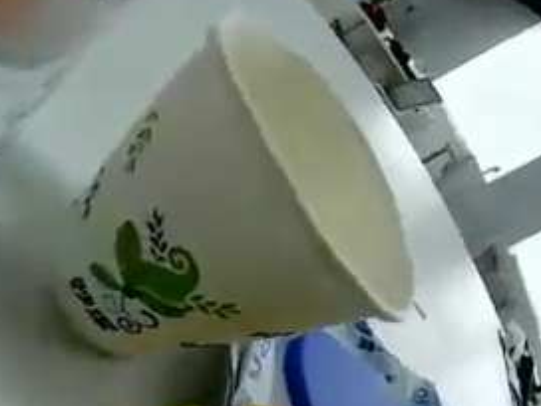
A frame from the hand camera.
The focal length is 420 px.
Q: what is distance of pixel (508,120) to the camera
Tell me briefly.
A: Maybe 128.4 inches.
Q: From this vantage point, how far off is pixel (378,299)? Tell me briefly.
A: 2.9 inches.
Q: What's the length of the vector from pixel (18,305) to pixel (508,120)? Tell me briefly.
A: Roughly 154.6 inches in a straight line.
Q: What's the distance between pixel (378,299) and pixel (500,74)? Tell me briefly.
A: 175.0 inches or so.
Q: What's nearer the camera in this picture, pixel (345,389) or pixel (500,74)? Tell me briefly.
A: Going with pixel (345,389).
